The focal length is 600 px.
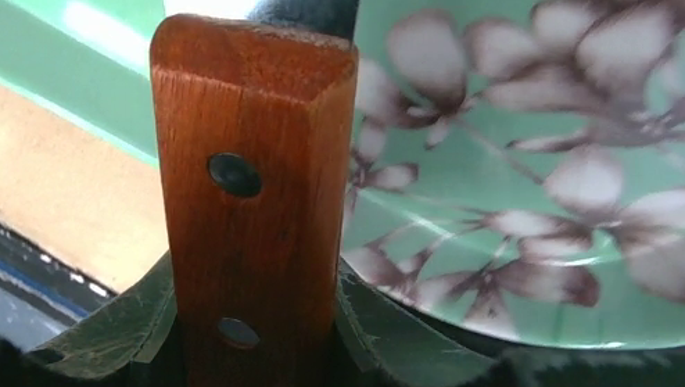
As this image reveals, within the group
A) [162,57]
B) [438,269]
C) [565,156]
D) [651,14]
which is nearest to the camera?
[162,57]

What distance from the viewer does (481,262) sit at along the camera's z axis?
16.2cm

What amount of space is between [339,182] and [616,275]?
96mm

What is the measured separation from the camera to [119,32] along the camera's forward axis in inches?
5.28

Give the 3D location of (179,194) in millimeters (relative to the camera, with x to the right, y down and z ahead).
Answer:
(-21, 0, 76)

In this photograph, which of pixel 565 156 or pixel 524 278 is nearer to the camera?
pixel 565 156

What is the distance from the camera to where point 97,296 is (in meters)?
0.337

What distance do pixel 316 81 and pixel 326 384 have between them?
0.114 feet

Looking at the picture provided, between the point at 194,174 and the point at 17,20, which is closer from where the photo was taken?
the point at 194,174

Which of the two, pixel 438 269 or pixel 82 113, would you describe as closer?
pixel 82 113

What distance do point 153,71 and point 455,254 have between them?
0.111 meters

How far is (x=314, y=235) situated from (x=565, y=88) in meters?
0.058

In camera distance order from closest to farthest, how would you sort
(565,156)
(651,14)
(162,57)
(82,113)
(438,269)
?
(162,57) → (651,14) → (565,156) → (82,113) → (438,269)

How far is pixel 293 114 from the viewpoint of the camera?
0.066m

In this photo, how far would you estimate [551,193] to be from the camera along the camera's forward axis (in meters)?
0.132

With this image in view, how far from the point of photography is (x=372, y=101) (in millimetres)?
126

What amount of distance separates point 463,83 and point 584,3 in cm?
2.6

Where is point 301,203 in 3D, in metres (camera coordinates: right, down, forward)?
(-0.005, 0.001, 0.072)

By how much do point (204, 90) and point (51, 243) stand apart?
271mm

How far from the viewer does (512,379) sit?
0.116 feet

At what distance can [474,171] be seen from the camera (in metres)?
0.134

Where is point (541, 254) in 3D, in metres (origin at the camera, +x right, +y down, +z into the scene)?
(0.047, 0.014, 0.153)

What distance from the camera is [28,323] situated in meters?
0.454
